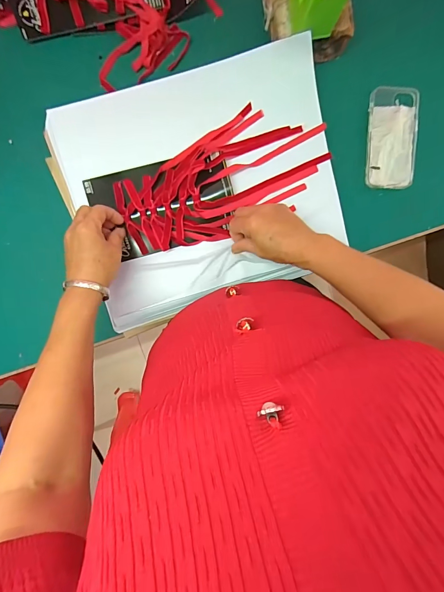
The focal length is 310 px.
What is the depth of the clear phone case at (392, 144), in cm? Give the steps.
Edges: (395, 86), (389, 189)
Actual size: about 16.3 cm
Size in the image = sqrt((395 - 389)^2 + (189 - 86)^2) = 103 px
Depth = focal length * actual size / size in the image = 310 * 16.3 / 103 = 49.1 cm
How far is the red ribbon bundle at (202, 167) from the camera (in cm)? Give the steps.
Edges: (124, 222), (325, 125)
Actual size: about 32.1 cm
Size in the image = sqrt((325 - 124)^2 + (222 - 125)^2) = 223 px
Depth = focal length * actual size / size in the image = 310 * 32.1 / 223 = 44.6 cm
